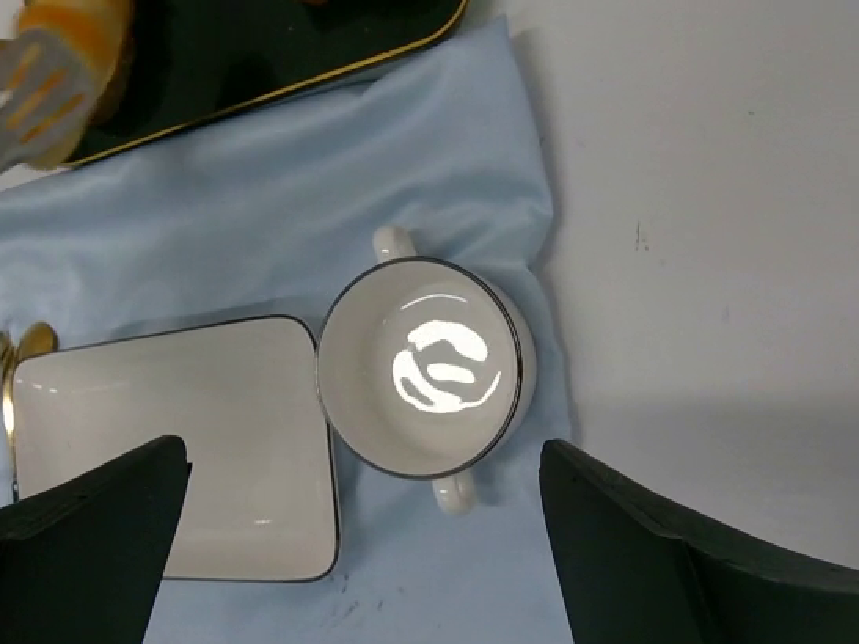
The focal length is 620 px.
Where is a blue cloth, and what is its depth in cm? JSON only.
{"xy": [242, 215], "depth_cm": 38.2}
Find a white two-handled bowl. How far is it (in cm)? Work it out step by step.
Location: (427, 362)
Edges: (330, 311), (516, 428)
Apparent span = sqrt((516 - 330)^2 + (428 - 311)^2) = 220 px
True span ≈ 10.9 cm
Distance from the camera = focal length * true span / apparent span = 620 * 10.9 / 220 = 30.7 cm
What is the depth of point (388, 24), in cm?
34.6
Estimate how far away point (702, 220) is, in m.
0.29
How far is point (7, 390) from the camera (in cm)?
46.7
